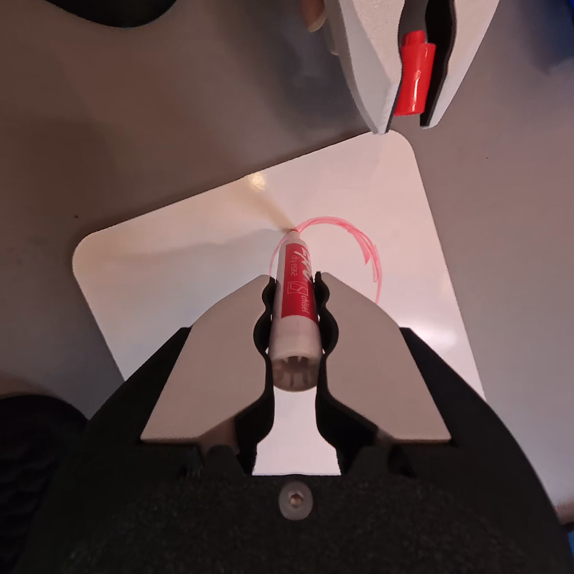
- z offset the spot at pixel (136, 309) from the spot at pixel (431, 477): 139 mm
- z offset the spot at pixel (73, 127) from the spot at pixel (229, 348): 98 mm
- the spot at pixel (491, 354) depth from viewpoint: 204 mm
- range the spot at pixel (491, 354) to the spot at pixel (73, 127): 313 mm
